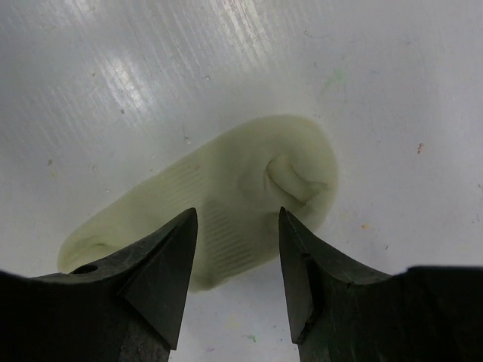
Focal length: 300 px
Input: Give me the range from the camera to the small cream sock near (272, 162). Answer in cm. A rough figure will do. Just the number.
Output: 17
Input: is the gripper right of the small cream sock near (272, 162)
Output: no
